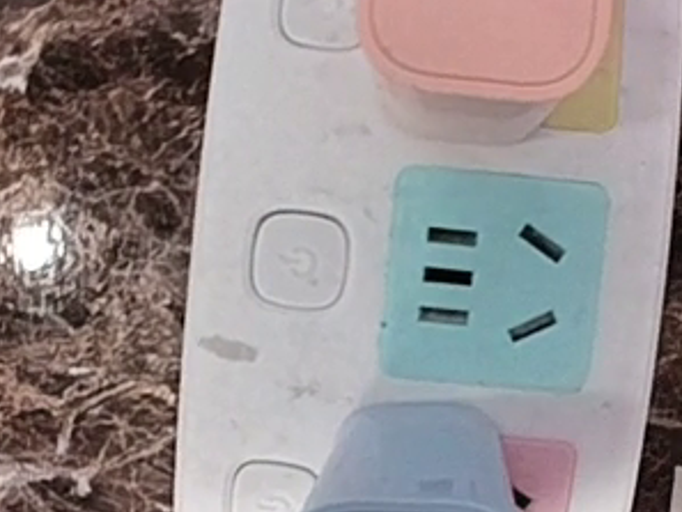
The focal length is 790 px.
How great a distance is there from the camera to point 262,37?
0.126 metres

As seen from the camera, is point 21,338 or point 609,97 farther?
point 21,338

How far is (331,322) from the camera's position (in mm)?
126

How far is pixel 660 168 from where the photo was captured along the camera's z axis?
0.119m

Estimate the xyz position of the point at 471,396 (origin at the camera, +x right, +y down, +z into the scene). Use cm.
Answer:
(2.1, 2.3, 12.3)

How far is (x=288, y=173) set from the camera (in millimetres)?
126

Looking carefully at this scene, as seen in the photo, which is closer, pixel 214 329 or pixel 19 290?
pixel 214 329

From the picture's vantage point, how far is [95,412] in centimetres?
16.2

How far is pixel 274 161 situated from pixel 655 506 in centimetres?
10.5

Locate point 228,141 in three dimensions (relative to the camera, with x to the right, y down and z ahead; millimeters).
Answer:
(-18, -19, 127)

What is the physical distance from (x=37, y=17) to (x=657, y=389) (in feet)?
0.503

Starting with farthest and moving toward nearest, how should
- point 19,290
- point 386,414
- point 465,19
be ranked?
1. point 19,290
2. point 386,414
3. point 465,19

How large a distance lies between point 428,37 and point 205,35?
0.075 meters

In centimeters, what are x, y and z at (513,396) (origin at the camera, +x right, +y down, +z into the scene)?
(2.7, 2.3, 12.3)

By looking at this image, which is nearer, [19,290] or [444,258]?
[444,258]

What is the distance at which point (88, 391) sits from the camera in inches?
6.39

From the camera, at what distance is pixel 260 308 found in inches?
5.00

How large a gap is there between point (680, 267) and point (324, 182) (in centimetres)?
7.5

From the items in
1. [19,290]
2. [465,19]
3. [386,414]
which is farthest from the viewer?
[19,290]

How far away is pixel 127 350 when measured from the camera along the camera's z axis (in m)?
0.161

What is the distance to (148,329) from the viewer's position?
6.30 inches

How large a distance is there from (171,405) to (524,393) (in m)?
0.075

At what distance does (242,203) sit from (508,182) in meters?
0.043
